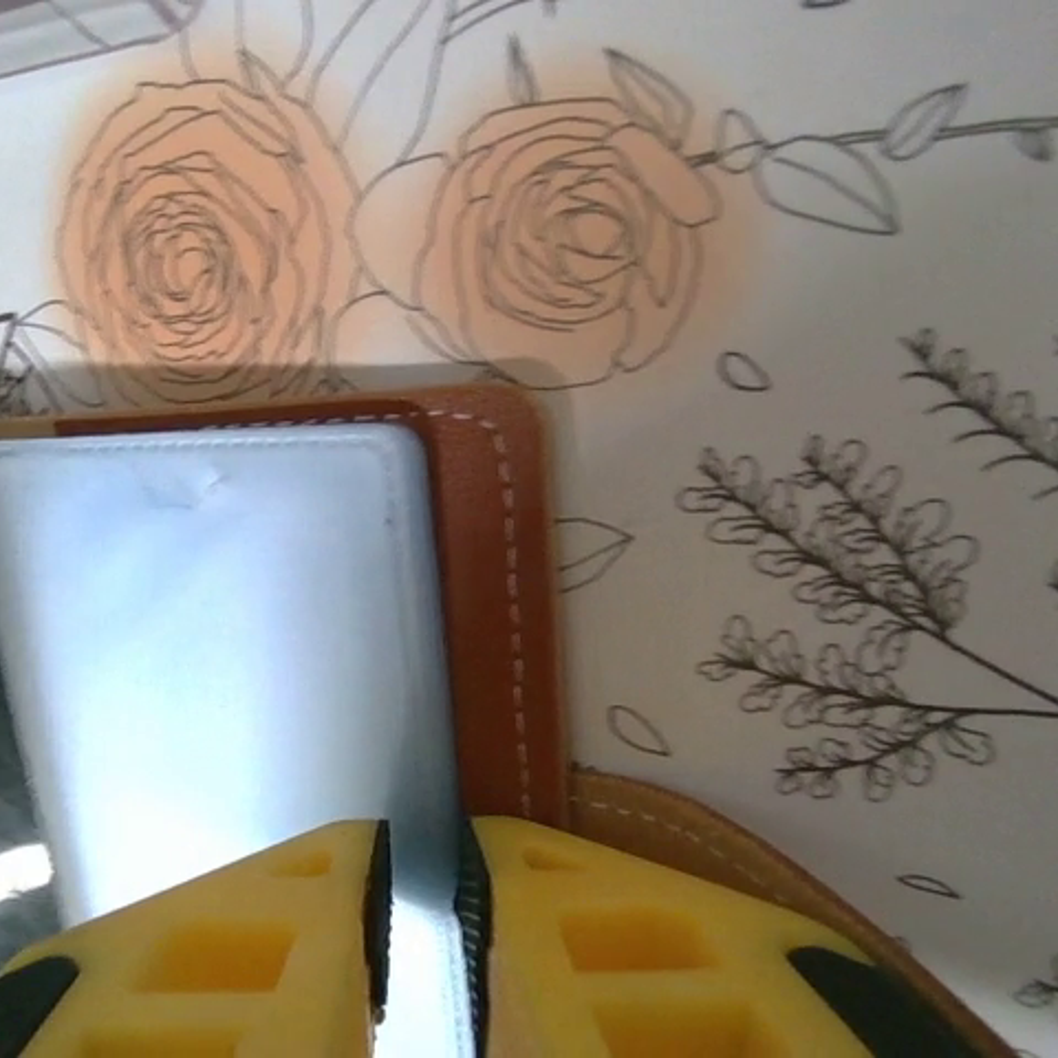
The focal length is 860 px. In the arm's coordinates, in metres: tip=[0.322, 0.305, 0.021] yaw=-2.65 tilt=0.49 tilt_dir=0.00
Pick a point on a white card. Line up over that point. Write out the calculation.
White card: pixel (190, 662)
Going straight down, the gripper lands at: (427, 856)
Offset right in the image ≈ -0.027 m
Offset up in the image ≈ 0.020 m
Image right, in the arm's axes = (cos(yaw), sin(yaw)) = (cos(-2.65), sin(-2.65)) = (-0.882, -0.472)
Image up, in the arm's axes = (-sin(yaw), cos(yaw)) = (0.472, -0.882)
Move = offset right × image right + offset up × image up = -0.027 × (-0.882, -0.472) + 0.020 × (0.472, -0.882) = (0.033, -0.005) m
Target = tip + move = (0.322, 0.305) + (0.033, -0.005) = (0.355, 0.300) m
Length of the move = √(0.033² + (-0.005)²) = 0.033 m
Lined up before moving (within 0.02 m)? 0.033 ≥ 0.02, so no
